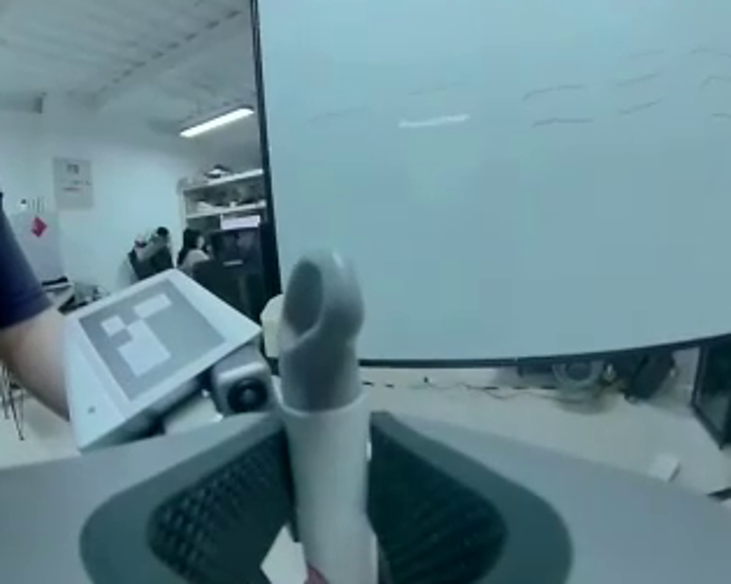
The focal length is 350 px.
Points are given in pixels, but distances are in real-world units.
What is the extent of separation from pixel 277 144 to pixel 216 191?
4.029 meters

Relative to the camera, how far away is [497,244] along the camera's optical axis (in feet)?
1.979

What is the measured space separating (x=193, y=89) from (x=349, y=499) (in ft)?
13.757

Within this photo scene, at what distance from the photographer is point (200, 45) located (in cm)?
226.6

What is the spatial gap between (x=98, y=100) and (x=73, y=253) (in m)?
1.750

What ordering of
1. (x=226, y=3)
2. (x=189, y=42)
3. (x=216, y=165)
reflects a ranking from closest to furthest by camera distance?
(x=226, y=3)
(x=189, y=42)
(x=216, y=165)

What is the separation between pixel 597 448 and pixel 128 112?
17.121ft

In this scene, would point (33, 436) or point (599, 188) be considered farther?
point (33, 436)

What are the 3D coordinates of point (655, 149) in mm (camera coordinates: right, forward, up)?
(519, 489, 227)

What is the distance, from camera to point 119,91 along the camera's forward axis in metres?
2.704

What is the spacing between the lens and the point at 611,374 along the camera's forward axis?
1.884 metres

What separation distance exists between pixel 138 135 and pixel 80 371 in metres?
4.701

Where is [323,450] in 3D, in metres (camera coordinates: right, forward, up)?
(-0.011, 0.096, -0.045)

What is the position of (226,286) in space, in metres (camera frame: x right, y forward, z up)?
(-0.674, 1.618, 0.016)

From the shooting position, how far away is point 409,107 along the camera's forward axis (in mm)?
583

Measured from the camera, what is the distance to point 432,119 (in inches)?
22.75

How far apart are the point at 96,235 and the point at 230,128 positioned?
2.098 m

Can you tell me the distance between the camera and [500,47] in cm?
51.4

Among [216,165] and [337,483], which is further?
[216,165]

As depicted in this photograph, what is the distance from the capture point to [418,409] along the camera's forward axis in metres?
2.005

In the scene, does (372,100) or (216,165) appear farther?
(216,165)

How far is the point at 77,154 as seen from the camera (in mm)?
2916

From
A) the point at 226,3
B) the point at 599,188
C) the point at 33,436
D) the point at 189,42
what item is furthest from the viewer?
the point at 189,42
